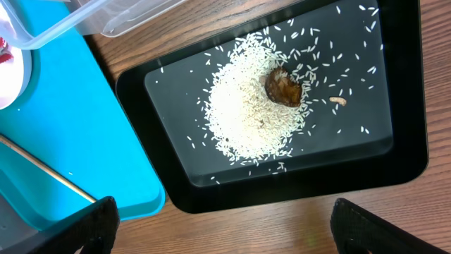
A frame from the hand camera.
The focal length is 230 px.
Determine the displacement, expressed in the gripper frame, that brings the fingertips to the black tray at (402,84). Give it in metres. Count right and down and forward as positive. [0.163, -0.020, 0.135]
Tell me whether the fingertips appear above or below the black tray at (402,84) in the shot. below
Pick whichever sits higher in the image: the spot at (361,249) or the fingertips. the fingertips
